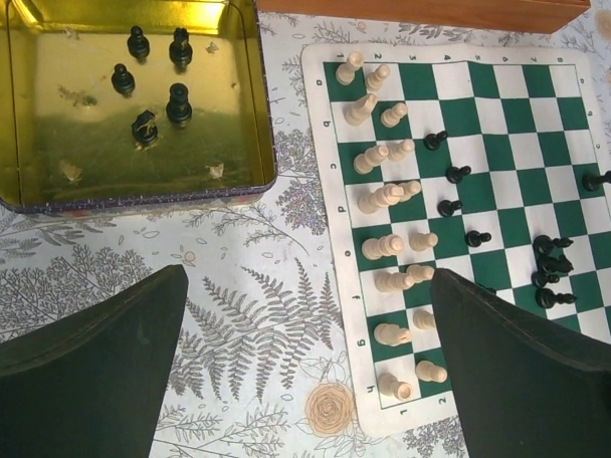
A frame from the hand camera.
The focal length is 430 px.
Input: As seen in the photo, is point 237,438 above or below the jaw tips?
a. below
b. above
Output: a. below
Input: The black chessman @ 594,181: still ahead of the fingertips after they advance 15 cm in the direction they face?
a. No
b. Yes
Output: b. Yes
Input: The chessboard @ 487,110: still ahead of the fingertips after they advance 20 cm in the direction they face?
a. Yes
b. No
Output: a. Yes
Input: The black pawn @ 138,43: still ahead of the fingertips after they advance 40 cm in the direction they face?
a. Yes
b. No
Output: b. No
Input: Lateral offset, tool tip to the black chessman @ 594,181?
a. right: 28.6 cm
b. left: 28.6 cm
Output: a. right: 28.6 cm
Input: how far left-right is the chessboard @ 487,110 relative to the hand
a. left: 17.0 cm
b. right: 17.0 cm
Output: b. right: 17.0 cm
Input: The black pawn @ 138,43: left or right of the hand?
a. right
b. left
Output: b. left
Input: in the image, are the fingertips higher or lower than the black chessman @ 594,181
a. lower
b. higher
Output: a. lower
